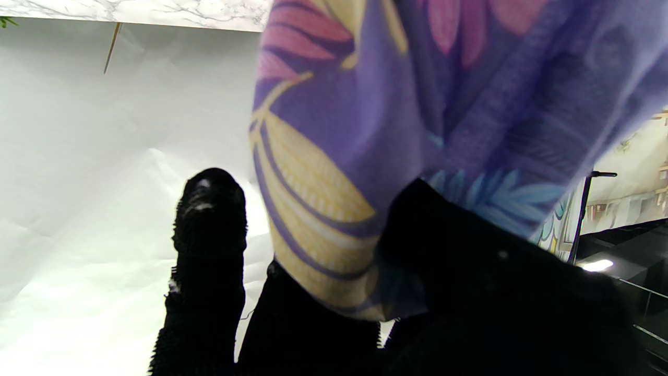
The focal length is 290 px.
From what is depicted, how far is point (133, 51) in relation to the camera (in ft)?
1.588

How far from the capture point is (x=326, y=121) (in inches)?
3.12

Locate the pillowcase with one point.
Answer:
(366, 130)

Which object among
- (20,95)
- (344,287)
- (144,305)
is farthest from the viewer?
(144,305)

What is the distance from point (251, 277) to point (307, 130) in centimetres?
68.6

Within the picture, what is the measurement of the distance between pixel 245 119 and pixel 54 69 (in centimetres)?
30.6

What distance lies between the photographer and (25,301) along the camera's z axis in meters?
0.460

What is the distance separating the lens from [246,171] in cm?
62.5

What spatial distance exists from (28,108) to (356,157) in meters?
0.595

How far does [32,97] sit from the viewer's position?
1.406 feet

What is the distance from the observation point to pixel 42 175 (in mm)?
441

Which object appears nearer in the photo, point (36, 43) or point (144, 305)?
point (36, 43)

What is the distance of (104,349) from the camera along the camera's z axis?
557 millimetres

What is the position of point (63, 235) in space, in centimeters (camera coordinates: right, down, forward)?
(-43.8, 7.5, 46.7)

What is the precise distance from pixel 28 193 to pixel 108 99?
18.9cm

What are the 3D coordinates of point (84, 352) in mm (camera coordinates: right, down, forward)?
(-463, 309, 535)

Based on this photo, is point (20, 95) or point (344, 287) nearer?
point (344, 287)

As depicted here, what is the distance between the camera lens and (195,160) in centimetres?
55.3
